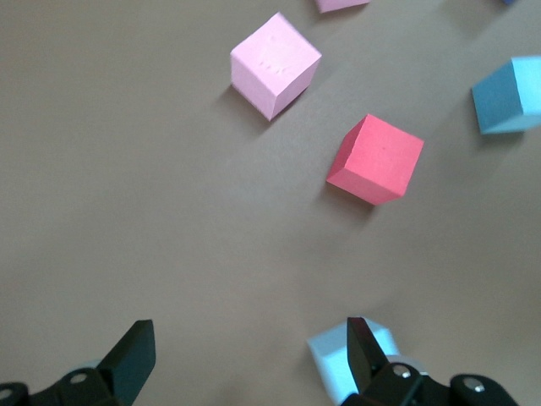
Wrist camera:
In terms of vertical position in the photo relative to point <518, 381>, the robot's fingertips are further up.
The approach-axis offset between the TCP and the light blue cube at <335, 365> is 9.7 centimetres.
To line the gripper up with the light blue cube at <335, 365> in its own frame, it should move 6.4 centimetres right and 8.6 centimetres down.
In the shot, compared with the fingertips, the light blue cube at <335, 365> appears lower.
